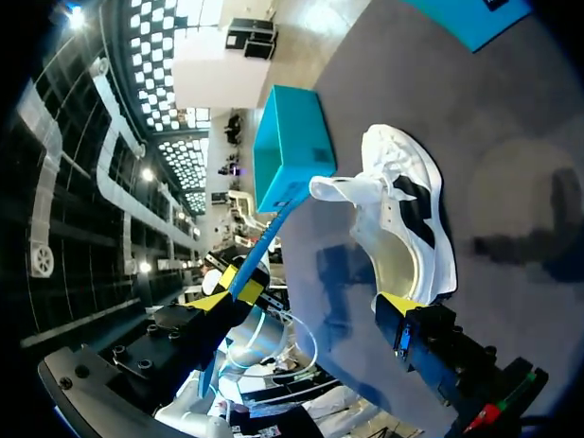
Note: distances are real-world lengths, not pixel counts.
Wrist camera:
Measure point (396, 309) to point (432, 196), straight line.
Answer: approx. 8.0 inches
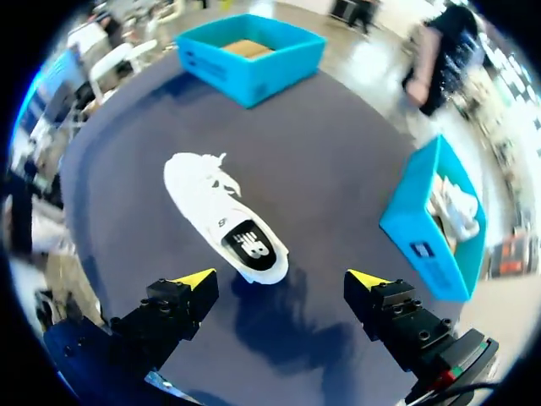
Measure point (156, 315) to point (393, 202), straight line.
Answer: approx. 17.6 inches
